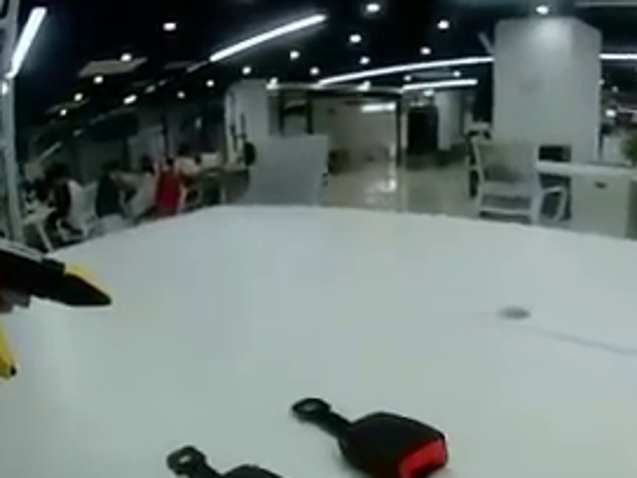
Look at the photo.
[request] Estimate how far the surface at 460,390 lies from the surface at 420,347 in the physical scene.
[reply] Approx. 0.114 m.
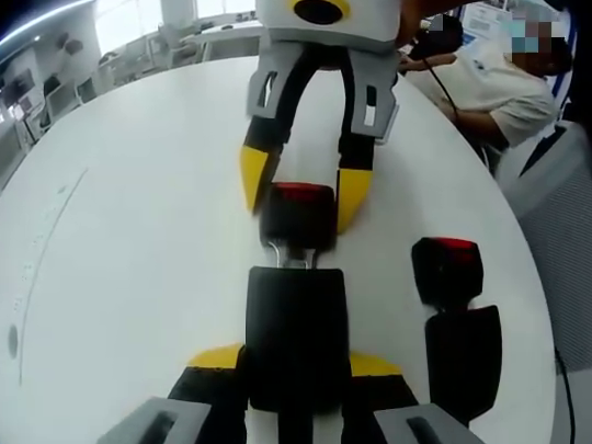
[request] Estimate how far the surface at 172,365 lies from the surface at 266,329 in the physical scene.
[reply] Approx. 0.075 m.
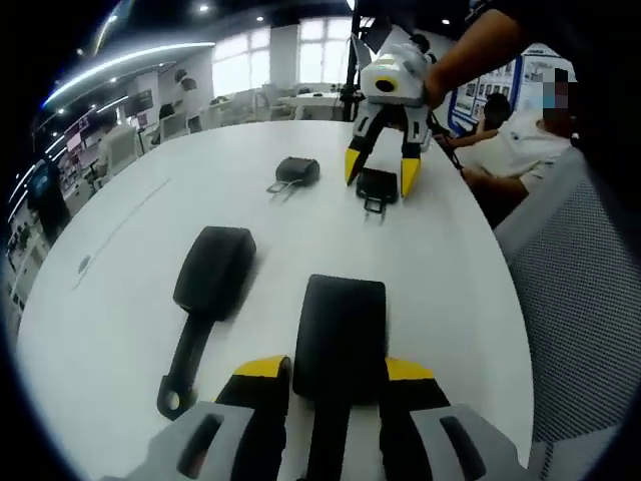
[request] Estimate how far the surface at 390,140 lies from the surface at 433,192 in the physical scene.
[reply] Approx. 0.252 m.
